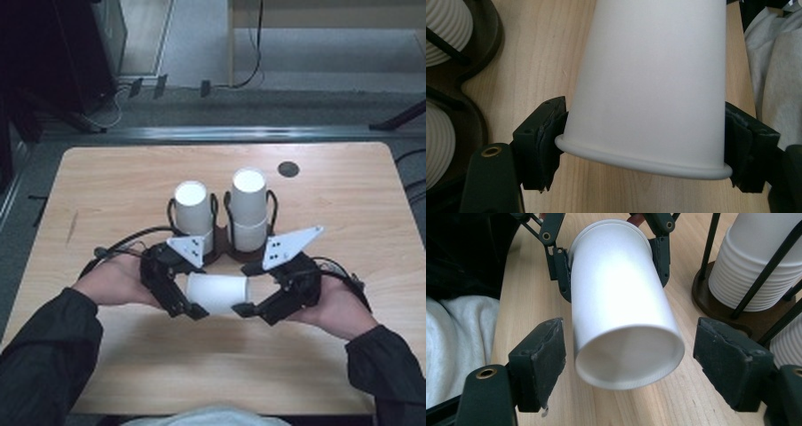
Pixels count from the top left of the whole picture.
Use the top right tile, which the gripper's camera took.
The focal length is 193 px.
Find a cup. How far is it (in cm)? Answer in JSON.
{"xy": [652, 83], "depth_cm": 6.4}
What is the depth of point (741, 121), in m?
0.077
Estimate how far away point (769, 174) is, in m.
0.072
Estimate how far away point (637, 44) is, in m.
0.067
